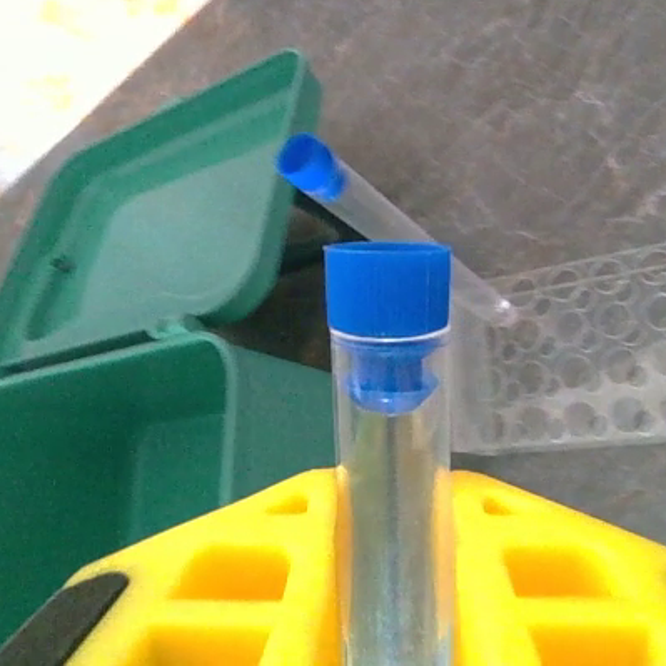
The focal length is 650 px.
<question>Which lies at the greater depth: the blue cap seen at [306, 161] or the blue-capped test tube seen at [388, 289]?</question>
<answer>blue cap</answer>
